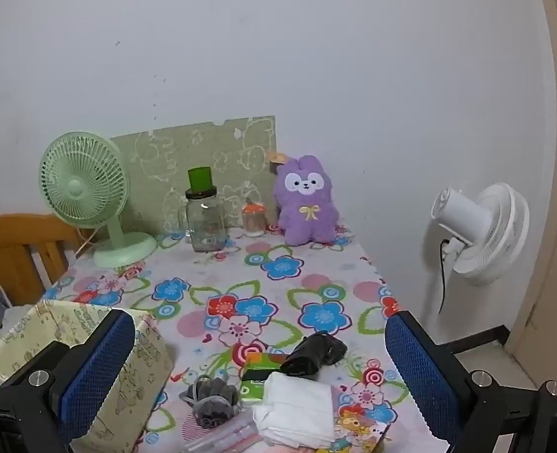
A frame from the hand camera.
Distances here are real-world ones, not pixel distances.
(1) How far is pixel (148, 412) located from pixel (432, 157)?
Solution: Around 0.890 meters.
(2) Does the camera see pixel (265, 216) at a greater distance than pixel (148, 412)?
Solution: yes
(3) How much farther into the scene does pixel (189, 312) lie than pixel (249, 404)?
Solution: Estimated 0.182 meters.
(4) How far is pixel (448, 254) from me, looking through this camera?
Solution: 0.729 meters from the camera.
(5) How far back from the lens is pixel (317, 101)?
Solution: That's 0.719 meters.
